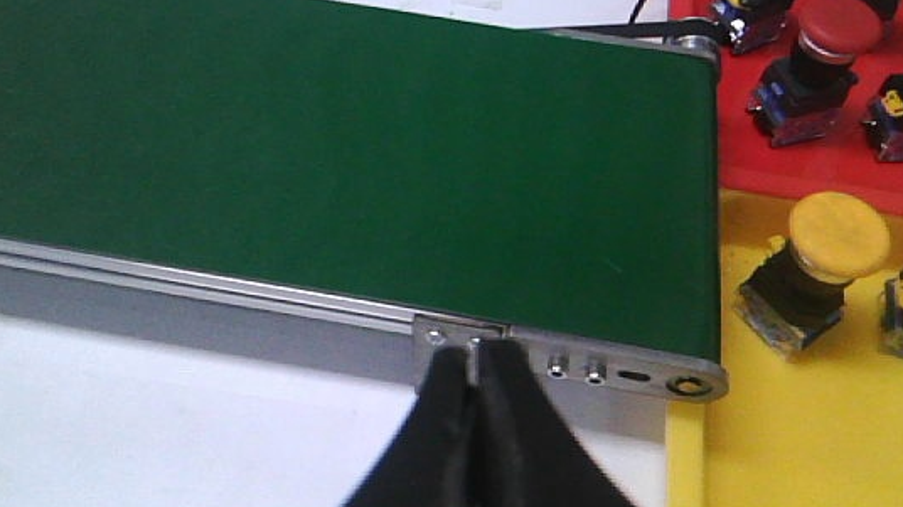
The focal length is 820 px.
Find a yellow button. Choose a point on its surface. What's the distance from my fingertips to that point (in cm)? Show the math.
Where the fingertips would meet: at (484, 408), depth ≈ 11.7 cm
Yellow button: at (839, 236), depth ≈ 31.4 cm
Ahead = object depth - fingertip depth = 31.4 - 11.7 = 19.7 cm
Right of the fingertips ≈ 13.5 cm
Down from the fingertips ≈ -1.2 cm
Straight-line distance = √(ahead² + right² + down²) = √(19.7² + 13.5² + (-1.2)²) = 23.9 cm
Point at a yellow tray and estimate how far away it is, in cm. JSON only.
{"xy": [848, 479], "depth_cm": 33.3}
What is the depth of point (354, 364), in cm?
35.7
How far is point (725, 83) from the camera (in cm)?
46.1
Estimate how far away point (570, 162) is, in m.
0.339
